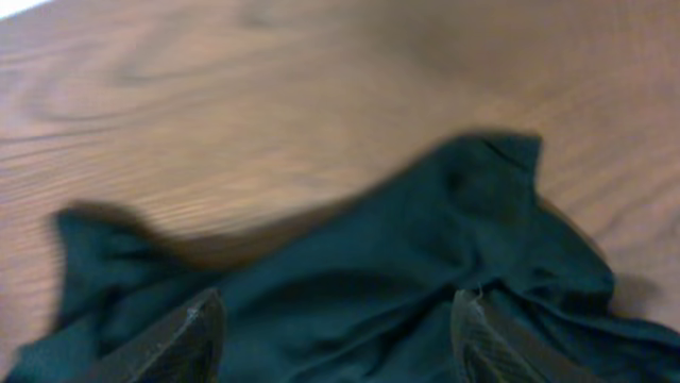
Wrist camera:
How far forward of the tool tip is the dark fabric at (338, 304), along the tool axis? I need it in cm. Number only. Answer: 13.8
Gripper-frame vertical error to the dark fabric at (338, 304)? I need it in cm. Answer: 12.4 down
